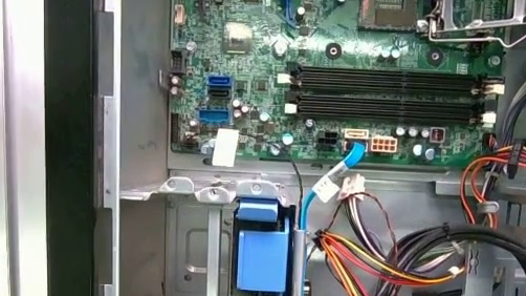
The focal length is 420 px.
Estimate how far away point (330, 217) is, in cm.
33.2
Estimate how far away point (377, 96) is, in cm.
31.1
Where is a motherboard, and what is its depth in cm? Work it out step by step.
Location: (302, 50)
Edges: (170, 53), (502, 58)
Apparent size = √((502 - 170)² + (58 - 53)²) = 332 px
Actual size ≈ 24.7 cm
Depth = focal length × actual size / apparent size = 420 × 24.7 / 332 = 31.2 cm
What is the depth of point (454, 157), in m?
0.317
